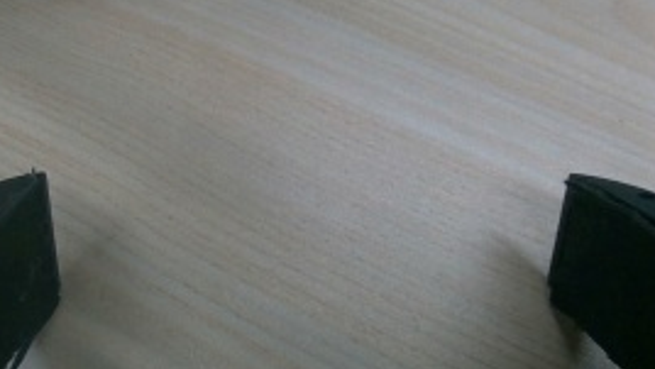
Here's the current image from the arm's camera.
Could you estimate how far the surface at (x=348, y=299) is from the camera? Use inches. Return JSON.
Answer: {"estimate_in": 3.9}
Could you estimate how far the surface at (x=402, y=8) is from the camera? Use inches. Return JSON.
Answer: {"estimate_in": 5.1}
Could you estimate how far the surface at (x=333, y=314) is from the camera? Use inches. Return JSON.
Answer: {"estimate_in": 3.8}
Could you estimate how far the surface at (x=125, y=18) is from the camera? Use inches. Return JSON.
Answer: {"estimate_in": 4.7}
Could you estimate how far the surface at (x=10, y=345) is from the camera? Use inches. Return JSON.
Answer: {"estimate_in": 2.7}
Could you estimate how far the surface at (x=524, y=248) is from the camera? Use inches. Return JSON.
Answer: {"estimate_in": 4.2}
